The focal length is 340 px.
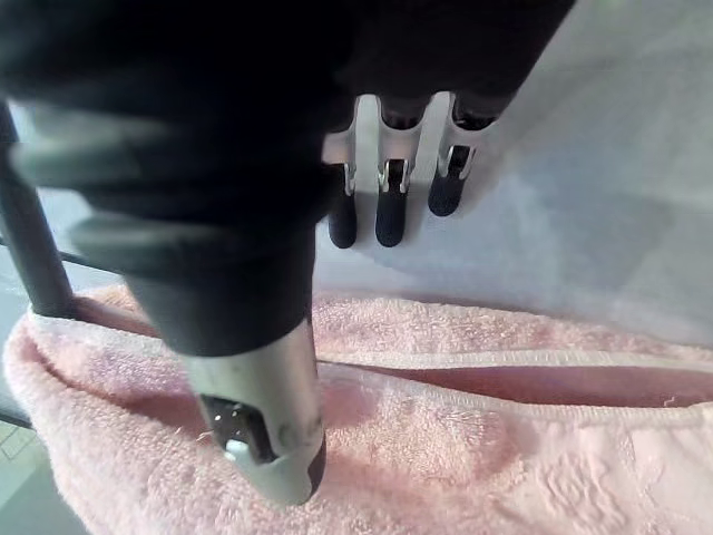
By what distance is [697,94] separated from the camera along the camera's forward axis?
0.12 meters

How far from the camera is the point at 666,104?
0.404 ft

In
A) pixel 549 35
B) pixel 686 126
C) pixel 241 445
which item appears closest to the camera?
pixel 549 35

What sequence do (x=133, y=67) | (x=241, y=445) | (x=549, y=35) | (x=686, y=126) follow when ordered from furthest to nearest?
(x=686, y=126)
(x=241, y=445)
(x=549, y=35)
(x=133, y=67)

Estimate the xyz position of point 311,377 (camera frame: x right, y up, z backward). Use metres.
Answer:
(-0.009, -0.024, -0.083)

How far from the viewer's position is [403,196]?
0.492 feet

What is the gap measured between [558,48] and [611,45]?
18mm

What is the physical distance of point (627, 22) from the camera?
114 millimetres

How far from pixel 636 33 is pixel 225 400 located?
17.6 centimetres

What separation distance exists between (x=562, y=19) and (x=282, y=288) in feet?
0.23

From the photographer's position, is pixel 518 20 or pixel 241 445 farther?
pixel 241 445

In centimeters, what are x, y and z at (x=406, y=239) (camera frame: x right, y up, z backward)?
(2.9, 2.0, -16.4)

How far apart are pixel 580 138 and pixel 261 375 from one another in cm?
14.9

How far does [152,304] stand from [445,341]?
0.14 meters

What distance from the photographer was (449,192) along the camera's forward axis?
5.62 inches

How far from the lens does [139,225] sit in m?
0.05

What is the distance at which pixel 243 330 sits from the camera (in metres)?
0.06

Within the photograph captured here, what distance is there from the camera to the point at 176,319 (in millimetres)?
61

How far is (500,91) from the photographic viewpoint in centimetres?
7.1

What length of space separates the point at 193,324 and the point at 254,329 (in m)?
0.01

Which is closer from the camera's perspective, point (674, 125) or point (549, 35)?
point (549, 35)

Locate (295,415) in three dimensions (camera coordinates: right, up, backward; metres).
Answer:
(-0.013, -0.034, -0.083)

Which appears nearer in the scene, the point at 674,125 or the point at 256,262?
the point at 256,262
